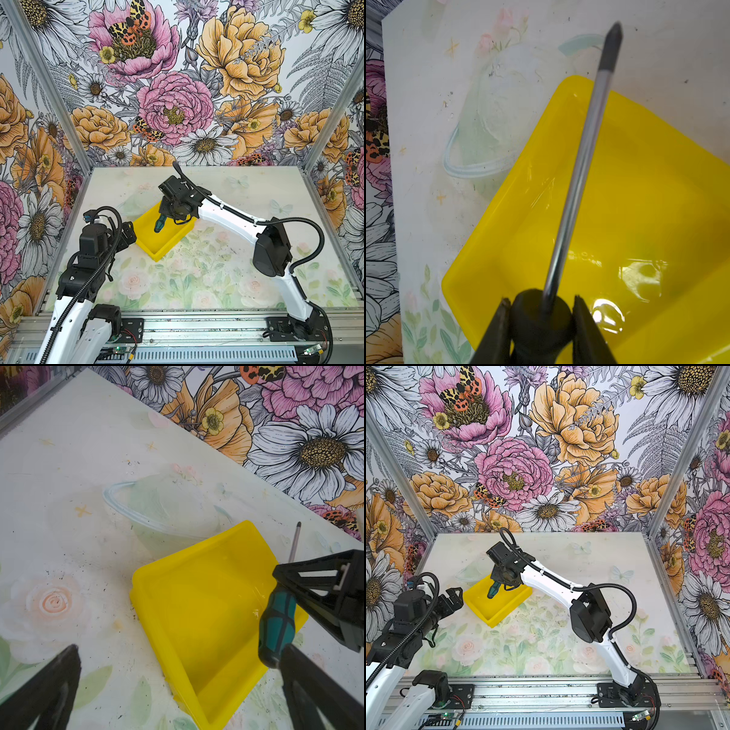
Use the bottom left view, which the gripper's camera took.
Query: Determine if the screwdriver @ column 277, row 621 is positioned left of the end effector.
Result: no
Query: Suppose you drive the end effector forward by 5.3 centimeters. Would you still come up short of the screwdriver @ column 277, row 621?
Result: yes
